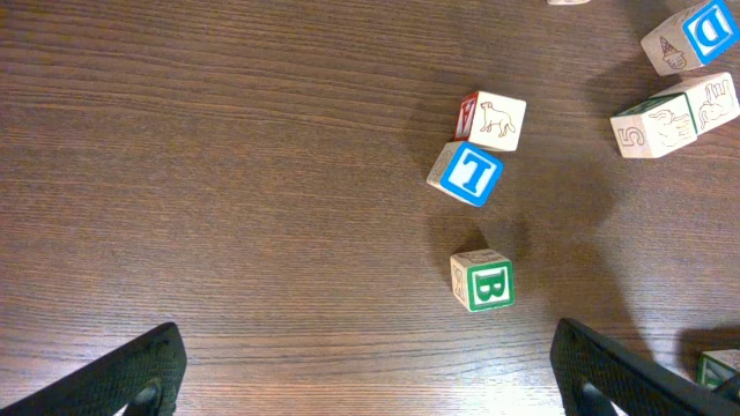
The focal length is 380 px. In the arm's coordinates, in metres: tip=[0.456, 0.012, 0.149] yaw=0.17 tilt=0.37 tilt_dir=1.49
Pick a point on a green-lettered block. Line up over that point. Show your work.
Green-lettered block: pixel (481, 269)
Where the gripper would land: (347, 235)
Error right in the image ≈ 0.081 m
Error up in the image ≈ -0.016 m
Image right, in the arm's axes = (cos(yaw), sin(yaw)) = (cos(0.17), sin(0.17)) = (0.986, 0.169)
Image up, in the arm's axes = (-sin(yaw), cos(yaw)) = (-0.169, 0.986)
Move = error right × image right + error up × image up = 0.081 × (0.986, 0.169) + (-0.016) × (-0.169, 0.986) = (0.083, -0.002) m
Target = tip + move = (0.456, 0.012) + (0.083, -0.002) = (0.539, 0.010) m
Length of the move = √(0.083² + (-0.002)²) = 0.083 m
Lined up before moving (within 0.02 m)? 0.083 ≥ 0.02, so no
